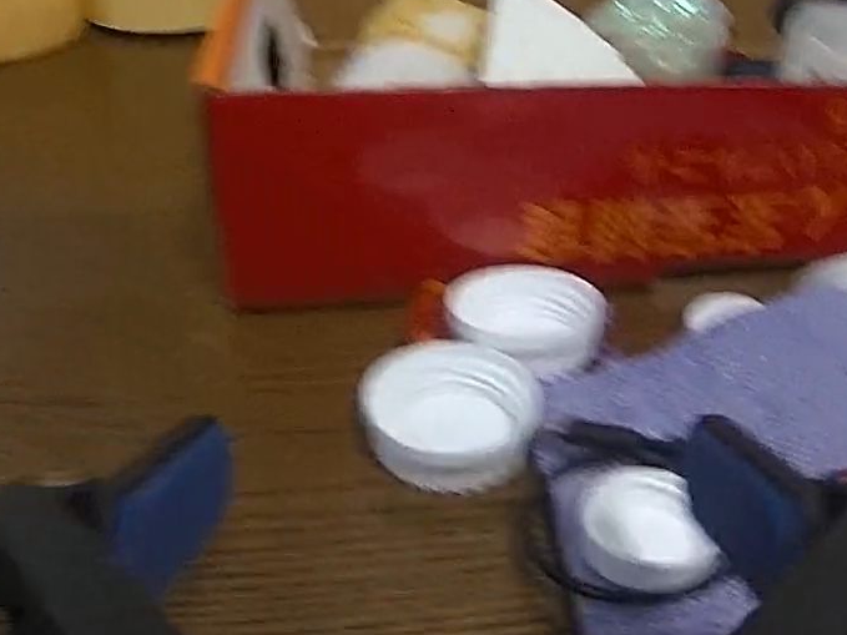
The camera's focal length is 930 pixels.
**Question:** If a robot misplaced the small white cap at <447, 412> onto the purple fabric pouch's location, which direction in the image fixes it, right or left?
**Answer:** left

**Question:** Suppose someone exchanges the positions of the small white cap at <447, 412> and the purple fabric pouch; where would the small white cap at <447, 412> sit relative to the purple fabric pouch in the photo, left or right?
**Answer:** right

